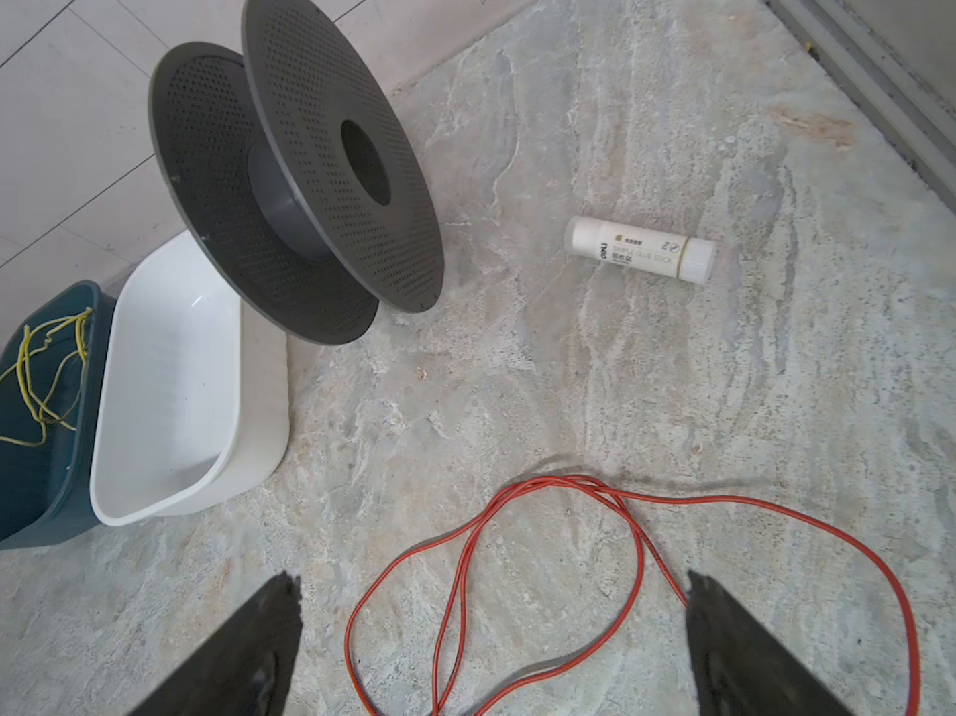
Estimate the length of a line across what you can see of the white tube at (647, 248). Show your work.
Real size ≈ 9.6 cm
Edge pixels: (566, 229), (712, 264)
Apparent size = √((712 − 566)² + (264 − 229)²) = 150 px
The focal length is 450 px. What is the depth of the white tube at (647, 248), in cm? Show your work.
Depth = focal length × real size ÷ apparent size = 450 × 9.6 ÷ 150 = 28.8 cm
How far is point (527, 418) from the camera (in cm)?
31.0
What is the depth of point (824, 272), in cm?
26.6
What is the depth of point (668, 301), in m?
0.297
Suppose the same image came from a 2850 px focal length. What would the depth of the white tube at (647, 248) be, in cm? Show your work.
Depth = focal length × real size ÷ apparent size = 2850 × 9.6 ÷ 150 = 182.4 cm
